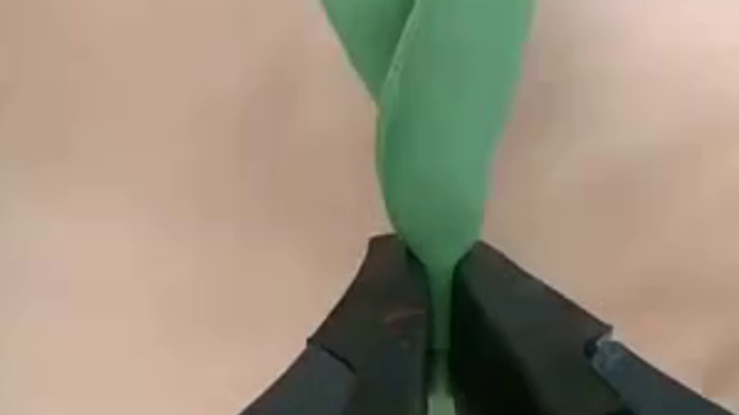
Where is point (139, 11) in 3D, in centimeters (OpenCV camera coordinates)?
(-3.8, -3.2, 12.9)

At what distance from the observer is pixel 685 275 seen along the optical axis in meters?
0.136

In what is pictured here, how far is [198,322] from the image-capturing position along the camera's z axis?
0.147 m

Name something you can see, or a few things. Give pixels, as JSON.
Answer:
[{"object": "stem", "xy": [438, 349]}]

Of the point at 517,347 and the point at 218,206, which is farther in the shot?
the point at 218,206

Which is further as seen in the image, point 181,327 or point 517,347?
point 181,327

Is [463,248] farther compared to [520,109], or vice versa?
[520,109]

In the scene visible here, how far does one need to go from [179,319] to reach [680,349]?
0.088m

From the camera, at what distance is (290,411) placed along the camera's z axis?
2.45 inches

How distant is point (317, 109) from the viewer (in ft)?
0.428

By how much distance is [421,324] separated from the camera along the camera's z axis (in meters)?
0.078

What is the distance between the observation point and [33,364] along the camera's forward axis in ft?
0.486

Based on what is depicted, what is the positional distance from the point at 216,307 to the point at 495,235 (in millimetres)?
52

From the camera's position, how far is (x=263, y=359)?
0.146 meters

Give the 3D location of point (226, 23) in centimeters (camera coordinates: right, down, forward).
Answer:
(-2.3, -3.0, 12.8)

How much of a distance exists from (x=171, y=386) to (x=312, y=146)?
5.4 cm

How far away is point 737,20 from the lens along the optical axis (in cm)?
12.5

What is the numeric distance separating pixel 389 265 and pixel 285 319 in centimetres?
5.4
